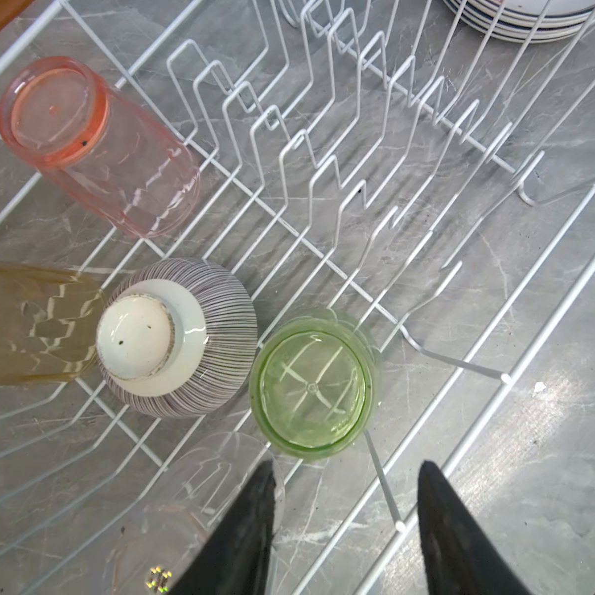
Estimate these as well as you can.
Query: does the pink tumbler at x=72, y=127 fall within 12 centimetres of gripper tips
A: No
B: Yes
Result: A
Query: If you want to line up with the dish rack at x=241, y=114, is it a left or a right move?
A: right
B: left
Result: B
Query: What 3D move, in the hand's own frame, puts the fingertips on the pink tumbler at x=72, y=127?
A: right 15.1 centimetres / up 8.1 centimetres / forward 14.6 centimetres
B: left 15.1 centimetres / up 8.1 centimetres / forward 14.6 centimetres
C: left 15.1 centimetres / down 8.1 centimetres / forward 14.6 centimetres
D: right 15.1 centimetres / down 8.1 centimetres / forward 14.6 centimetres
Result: B
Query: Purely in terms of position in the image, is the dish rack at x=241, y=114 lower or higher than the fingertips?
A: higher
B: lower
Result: A
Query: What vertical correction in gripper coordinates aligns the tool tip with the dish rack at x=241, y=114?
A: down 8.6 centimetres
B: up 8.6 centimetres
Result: B
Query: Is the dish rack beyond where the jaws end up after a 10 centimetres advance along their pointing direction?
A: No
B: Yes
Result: B
